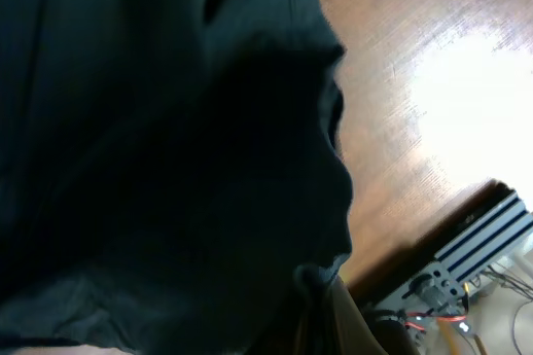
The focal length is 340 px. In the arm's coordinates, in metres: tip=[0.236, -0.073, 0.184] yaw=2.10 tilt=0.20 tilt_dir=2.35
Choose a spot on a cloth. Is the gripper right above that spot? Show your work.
Cloth: pixel (169, 181)
Going straight down, the gripper lands at: (270, 126)
Gap right in the picture ≈ -0.083 m
Gap up in the picture ≈ -0.042 m
Picture right, in the arm's axes = (cos(yaw), sin(yaw)) = (cos(2.10), sin(2.10)) = (-0.505, 0.863)
Picture up, in the arm's axes = (-sin(yaw), cos(yaw)) = (-0.863, -0.505)
Move = gap right × picture right + gap up × picture up = -0.083 × (-0.505, 0.863) + (-0.042) × (-0.863, -0.505) = (0.078, -0.050) m
New position = tip + move = (0.236, -0.073) + (0.078, -0.050) = (0.314, -0.123) m
Distance to move = √(0.078² + (-0.050)²) = 0.093 m
Lined up (within 0.02 m)? 0.093 ≥ 0.02, so no
